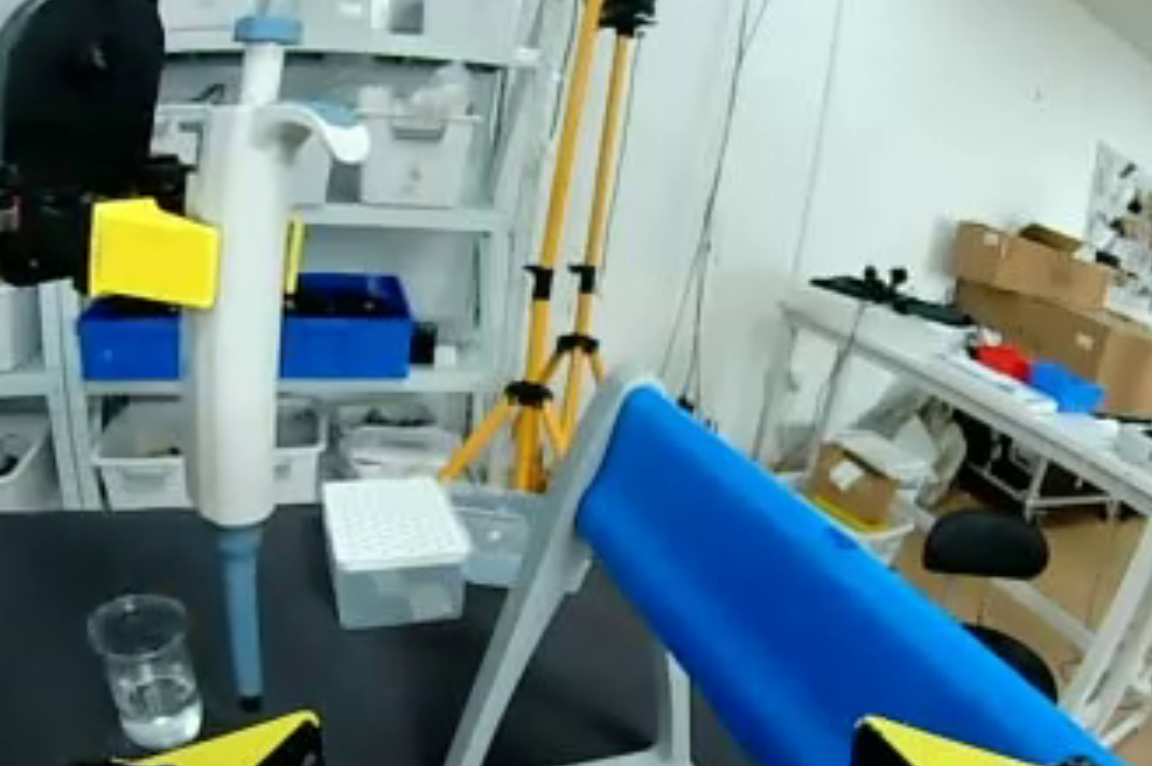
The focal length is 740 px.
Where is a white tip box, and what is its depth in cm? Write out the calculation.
Pixel: (393, 547)
Opposite edges: (327, 552), (470, 552)
Size in pixels = 470 - 327 = 143 px
Real size: about 11.1 cm
Distance from the camera = focal length * real size / size in pixels = 740 * 11.1 / 143 = 57.4 cm
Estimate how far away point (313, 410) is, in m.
2.088
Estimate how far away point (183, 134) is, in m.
1.345
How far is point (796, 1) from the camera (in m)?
2.279
